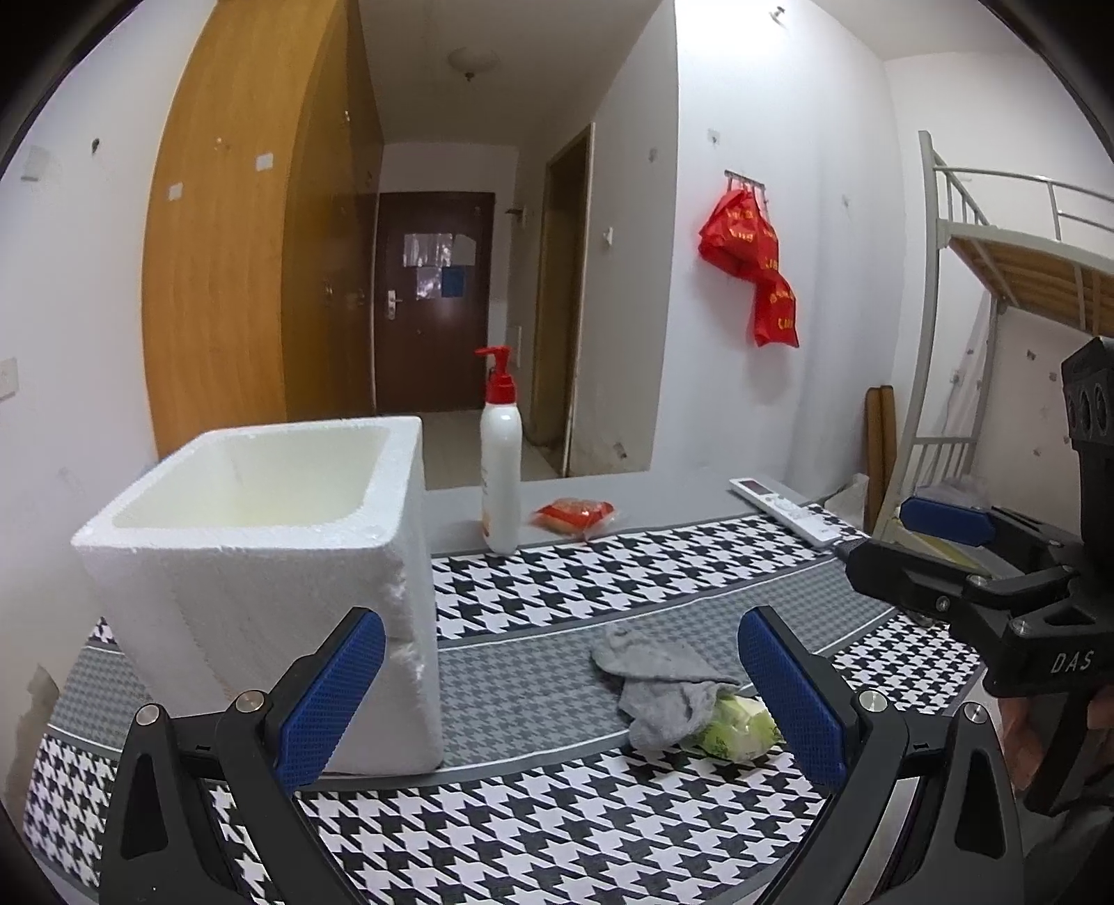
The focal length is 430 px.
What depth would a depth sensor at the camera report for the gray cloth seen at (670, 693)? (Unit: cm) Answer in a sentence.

The camera is 23.2 centimeters from the gray cloth seen at (670, 693).

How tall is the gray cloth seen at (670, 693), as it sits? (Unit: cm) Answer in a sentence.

I'd say 4.6 centimeters.

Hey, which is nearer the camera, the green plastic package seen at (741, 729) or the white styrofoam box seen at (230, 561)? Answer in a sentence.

I'd say the white styrofoam box.

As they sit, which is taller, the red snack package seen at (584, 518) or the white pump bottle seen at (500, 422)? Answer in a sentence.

The white pump bottle is taller.

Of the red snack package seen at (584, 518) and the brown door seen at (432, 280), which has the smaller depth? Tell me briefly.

Closer: the red snack package

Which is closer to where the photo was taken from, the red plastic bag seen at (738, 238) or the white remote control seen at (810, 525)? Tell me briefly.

Looks like the white remote control.

